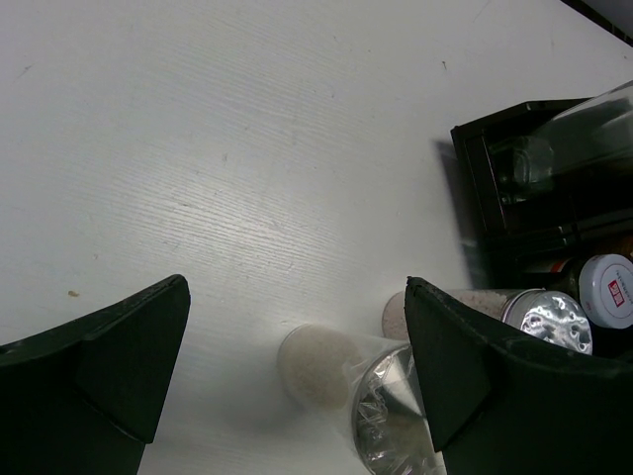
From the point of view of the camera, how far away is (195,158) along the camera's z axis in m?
0.31

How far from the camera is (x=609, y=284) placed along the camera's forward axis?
0.31 meters

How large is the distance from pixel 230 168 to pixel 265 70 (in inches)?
3.83

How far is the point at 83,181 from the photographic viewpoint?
0.28m

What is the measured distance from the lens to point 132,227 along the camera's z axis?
29.2 cm

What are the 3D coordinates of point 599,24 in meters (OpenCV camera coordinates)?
(0.405, -0.302, 0.536)

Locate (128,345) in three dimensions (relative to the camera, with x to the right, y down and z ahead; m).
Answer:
(-0.047, 0.027, 0.100)

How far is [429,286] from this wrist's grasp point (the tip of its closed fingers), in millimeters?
50

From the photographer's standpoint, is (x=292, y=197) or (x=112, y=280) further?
(x=292, y=197)

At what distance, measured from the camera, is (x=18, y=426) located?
0.06m

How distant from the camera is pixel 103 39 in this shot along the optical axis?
302 millimetres

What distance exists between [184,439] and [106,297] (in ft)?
0.39

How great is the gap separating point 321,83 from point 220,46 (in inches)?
3.76

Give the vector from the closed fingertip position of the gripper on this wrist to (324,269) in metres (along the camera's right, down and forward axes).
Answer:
(0.019, 0.008, 0.189)

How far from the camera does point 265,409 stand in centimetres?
30.7

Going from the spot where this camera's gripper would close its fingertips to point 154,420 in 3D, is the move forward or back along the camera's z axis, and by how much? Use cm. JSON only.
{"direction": "back", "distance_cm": 3.2}

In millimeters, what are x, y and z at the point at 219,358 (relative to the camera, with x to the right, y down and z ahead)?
(-70, 91, 300)

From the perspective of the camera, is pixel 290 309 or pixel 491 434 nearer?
pixel 491 434

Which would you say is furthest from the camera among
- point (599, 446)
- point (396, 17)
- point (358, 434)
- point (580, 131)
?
point (396, 17)

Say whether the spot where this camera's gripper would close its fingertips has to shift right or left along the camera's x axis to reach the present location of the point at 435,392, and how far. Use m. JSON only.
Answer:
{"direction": "right", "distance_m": 0.042}

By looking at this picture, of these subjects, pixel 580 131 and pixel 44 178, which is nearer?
pixel 44 178

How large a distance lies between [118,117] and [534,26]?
481 millimetres

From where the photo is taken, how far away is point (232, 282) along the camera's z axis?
1.021 ft

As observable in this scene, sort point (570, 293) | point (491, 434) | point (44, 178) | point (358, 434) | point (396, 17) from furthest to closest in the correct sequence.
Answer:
point (396, 17), point (570, 293), point (44, 178), point (358, 434), point (491, 434)

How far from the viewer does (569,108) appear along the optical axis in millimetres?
312

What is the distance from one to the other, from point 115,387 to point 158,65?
29.3 cm

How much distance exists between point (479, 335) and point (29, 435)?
0.09m
